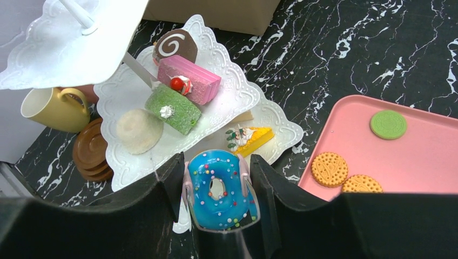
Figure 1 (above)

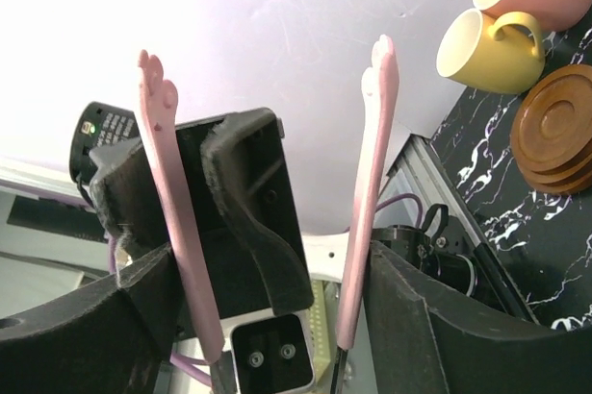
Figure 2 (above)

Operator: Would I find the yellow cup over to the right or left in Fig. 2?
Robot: Right.
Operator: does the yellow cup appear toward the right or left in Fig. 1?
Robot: Left.
